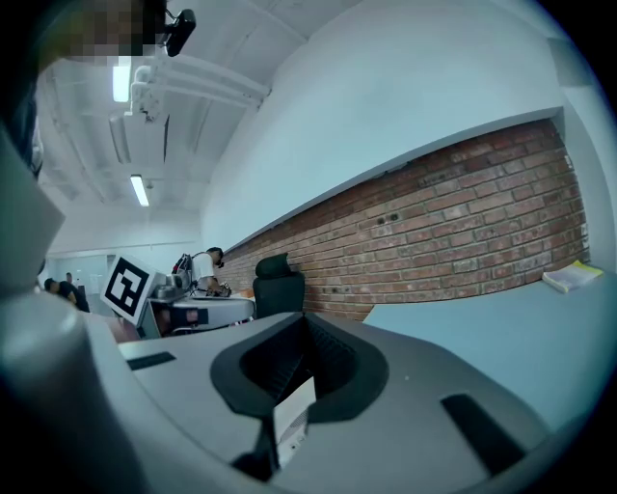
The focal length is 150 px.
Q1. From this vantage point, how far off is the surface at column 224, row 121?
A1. 59.0 in

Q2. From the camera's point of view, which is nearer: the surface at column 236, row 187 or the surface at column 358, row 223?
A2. the surface at column 358, row 223

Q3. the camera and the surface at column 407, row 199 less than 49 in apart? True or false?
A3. true

